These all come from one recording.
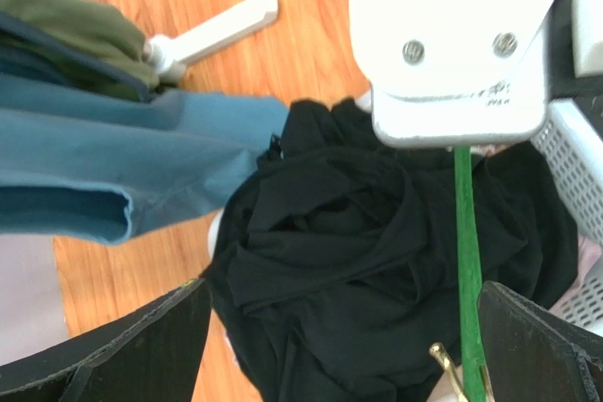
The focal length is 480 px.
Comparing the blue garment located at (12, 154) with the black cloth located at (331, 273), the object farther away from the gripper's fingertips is the blue garment.
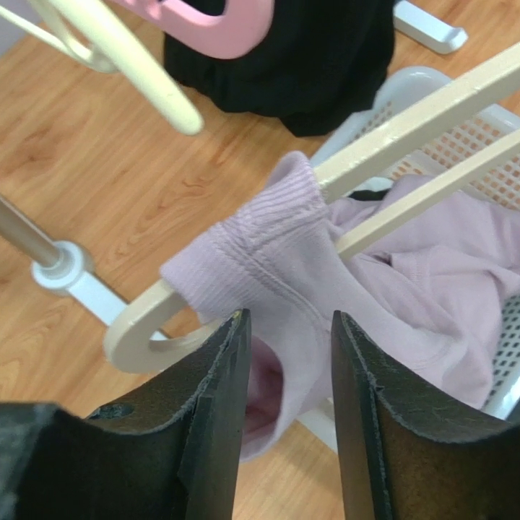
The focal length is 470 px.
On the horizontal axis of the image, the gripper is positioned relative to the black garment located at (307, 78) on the left.
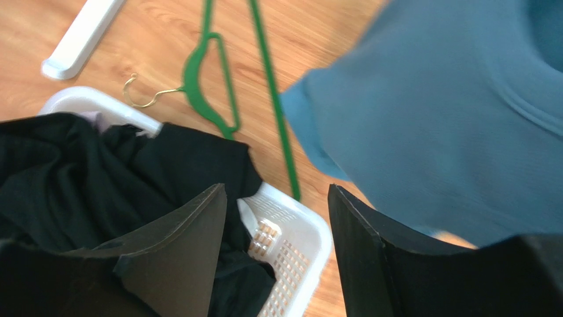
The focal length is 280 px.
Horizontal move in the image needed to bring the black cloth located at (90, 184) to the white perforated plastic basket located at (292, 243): right.
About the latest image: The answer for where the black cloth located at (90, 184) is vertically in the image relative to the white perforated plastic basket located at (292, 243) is up.
